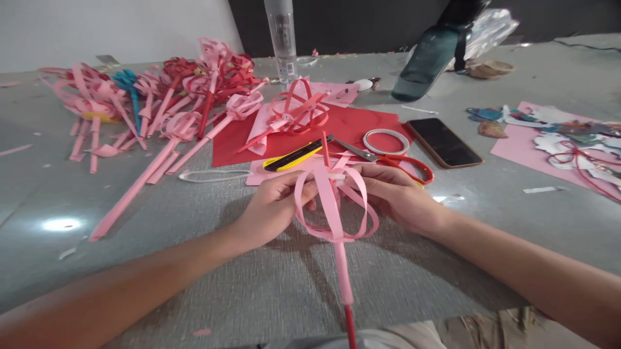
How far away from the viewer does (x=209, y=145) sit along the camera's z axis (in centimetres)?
32.6

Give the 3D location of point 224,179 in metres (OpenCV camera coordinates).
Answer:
(-0.153, 0.009, 0.276)

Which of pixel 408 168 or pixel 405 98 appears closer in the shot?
pixel 408 168

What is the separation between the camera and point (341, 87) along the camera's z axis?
42.9 centimetres

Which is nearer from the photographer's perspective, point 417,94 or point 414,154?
point 414,154

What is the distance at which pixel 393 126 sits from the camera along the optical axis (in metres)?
0.34

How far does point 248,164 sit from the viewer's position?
293 mm

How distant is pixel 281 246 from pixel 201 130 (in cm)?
34.7

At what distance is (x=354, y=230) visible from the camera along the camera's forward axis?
22.2cm

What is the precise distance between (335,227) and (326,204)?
31 mm

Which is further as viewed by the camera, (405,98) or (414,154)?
(405,98)

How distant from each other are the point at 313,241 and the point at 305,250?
18 mm

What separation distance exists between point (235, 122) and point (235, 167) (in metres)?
0.17

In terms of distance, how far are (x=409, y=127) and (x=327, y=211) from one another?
13.27 inches

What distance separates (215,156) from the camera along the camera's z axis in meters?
0.31

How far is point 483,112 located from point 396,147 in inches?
11.04

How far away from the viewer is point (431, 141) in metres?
0.42

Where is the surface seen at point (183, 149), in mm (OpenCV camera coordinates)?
(-266, -72, 321)

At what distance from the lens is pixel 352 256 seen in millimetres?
203

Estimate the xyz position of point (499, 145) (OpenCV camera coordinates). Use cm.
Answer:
(39.4, -8.2, 31.3)

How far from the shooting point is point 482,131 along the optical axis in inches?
13.17
